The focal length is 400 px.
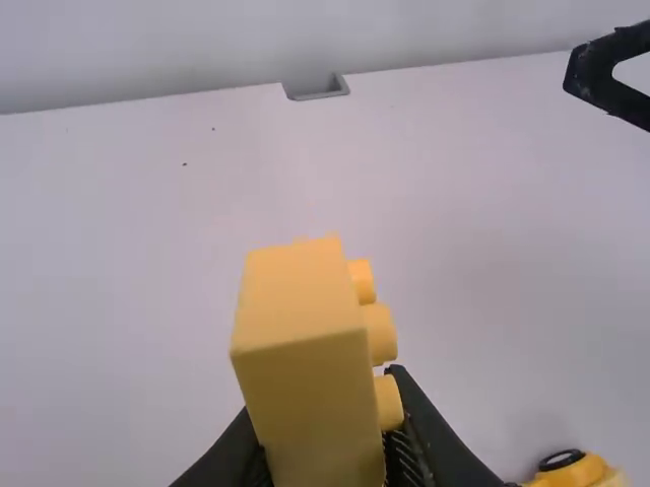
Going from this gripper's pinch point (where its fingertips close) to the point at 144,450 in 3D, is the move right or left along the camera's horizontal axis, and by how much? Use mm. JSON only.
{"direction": "left", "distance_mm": 109}

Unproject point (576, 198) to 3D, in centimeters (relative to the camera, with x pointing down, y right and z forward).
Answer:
(-4.7, 23.1, 37.5)

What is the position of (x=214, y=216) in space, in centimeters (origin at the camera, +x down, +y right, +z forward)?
(-2.4, -9.4, 31.2)

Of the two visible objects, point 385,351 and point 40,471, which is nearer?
point 385,351

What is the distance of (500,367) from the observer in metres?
0.279

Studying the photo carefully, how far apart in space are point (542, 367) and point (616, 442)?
0.204ft

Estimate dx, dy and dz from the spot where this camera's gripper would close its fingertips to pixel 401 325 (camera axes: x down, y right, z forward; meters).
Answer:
(0.022, 0.048, 0.190)

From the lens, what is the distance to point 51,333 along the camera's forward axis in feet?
0.823

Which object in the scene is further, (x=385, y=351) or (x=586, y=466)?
(x=586, y=466)

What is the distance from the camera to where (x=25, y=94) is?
35.6cm

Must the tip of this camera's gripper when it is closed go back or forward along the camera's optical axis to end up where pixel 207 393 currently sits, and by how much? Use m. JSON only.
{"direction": "forward", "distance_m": 0.151}

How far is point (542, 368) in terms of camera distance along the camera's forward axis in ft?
0.927

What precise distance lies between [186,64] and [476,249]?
0.322 metres

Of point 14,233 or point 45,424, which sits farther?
point 14,233

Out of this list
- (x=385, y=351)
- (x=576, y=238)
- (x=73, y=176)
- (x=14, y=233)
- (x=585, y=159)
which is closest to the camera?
(x=385, y=351)

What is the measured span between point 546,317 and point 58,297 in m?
0.352

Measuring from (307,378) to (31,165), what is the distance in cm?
36.2

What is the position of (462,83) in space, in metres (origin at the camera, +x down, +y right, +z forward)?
(-0.185, 0.146, 0.446)

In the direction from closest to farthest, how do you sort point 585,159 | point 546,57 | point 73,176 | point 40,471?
point 40,471 → point 73,176 → point 585,159 → point 546,57

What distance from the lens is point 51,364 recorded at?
24.2 centimetres

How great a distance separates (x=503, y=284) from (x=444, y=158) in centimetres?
13.4

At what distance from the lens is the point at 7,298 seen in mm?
258

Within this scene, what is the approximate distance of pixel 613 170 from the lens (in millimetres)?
402

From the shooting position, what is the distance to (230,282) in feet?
0.934

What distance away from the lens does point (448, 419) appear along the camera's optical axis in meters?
0.256

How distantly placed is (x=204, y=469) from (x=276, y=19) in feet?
1.331

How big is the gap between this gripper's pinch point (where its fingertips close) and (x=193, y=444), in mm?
178
